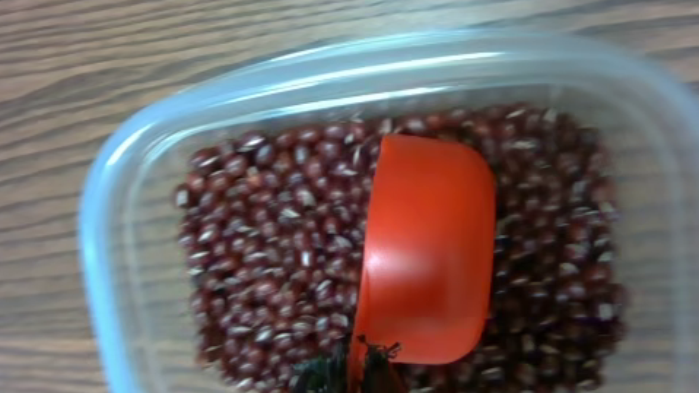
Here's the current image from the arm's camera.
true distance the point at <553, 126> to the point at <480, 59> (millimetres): 47
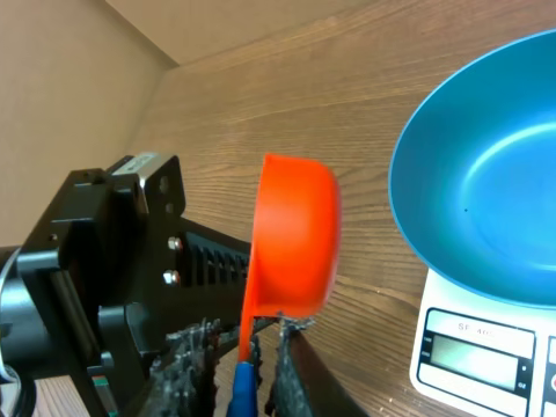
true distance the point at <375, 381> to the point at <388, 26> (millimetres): 404
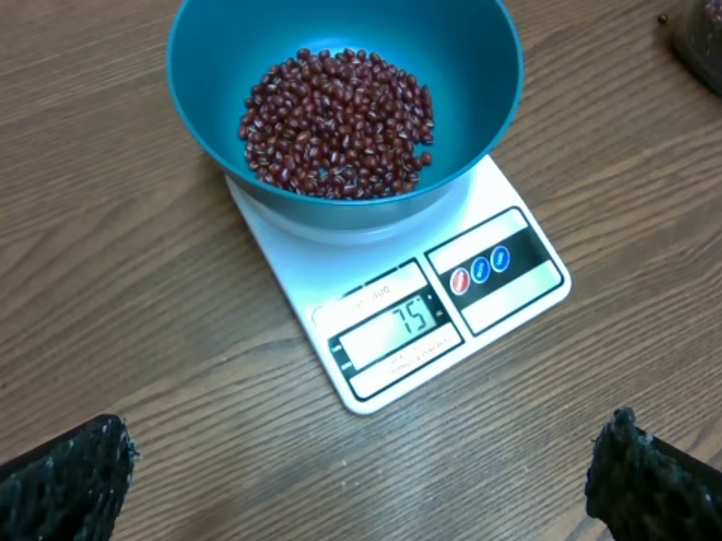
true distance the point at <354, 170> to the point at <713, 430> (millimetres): 252
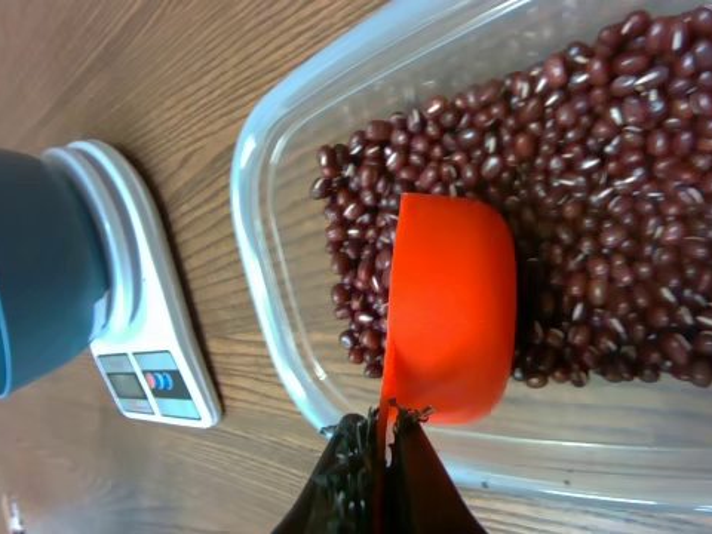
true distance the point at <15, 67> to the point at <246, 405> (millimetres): 392
